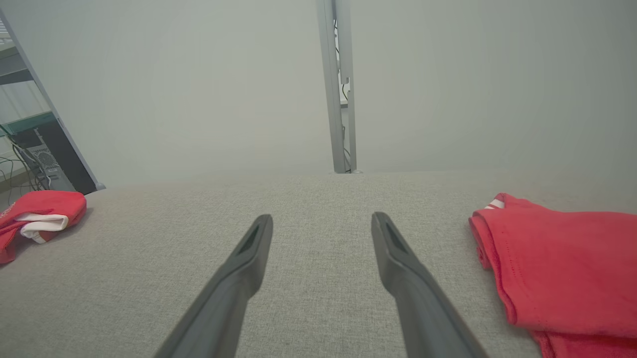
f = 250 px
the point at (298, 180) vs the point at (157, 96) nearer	point at (298, 180)
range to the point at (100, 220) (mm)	399
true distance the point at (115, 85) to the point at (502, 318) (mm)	1059
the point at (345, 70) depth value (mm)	652
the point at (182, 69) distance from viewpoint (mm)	711
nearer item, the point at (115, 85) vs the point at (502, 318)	point at (502, 318)
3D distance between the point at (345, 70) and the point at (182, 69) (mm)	472
